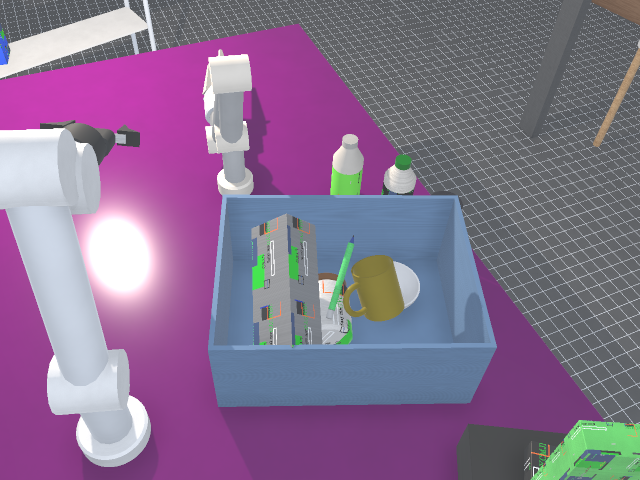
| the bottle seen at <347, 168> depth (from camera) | 118 cm |
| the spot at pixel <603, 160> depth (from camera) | 241 cm |
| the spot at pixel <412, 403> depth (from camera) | 98 cm |
